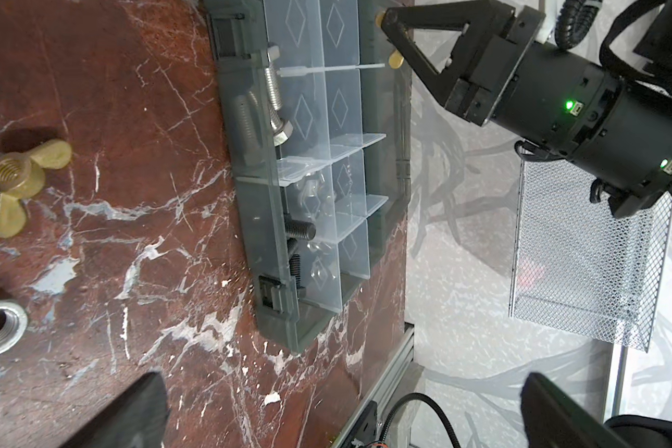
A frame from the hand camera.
lateral delta fingertips to the grey organizer box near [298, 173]
[centimetres] Positive means right.
-3.6
Distance of the brass wing nut near [13, 173] from the gripper fingertips in centimetres?
17.1
Forward distance along the gripper's pointing direction, fingertips to the grey organizer box in centimetres?
18.9
